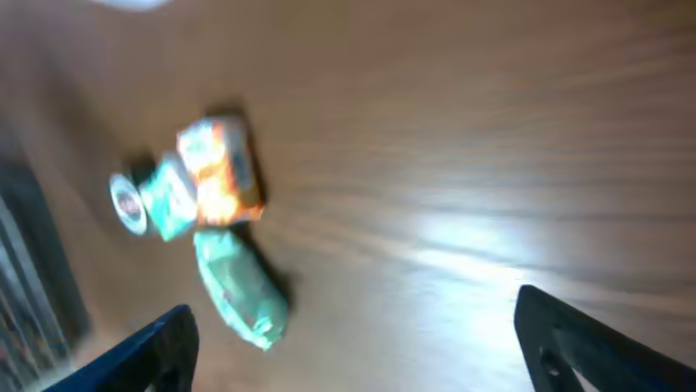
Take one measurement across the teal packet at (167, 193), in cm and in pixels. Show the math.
Physical size ≈ 5.8 cm
Opposite edges: (155, 170), (186, 228)
Size in the image = √((186 − 155)² + (228 − 170)²) = 66 px
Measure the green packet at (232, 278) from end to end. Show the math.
Physical size ≈ 11.5 cm
Opposite edges: (201, 231), (275, 341)
Size in the image = √((275 − 201)² + (341 − 231)²) = 133 px
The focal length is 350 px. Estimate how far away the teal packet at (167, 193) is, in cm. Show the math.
Depth = focal length × physical size / size in the image = 350 × 5.8 / 66 = 30.8 cm
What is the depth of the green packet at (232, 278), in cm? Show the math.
Depth = focal length × physical size / size in the image = 350 × 11.5 / 133 = 30.3 cm
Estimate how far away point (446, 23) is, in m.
0.176
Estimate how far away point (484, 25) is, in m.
0.168
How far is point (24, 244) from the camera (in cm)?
53.3
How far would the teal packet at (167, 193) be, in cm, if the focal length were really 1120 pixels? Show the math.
Depth = focal length × physical size / size in the image = 1120 × 5.8 / 66 = 98.4 cm
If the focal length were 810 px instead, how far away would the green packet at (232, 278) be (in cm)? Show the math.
Depth = focal length × physical size / size in the image = 810 × 11.5 / 133 = 70.0 cm
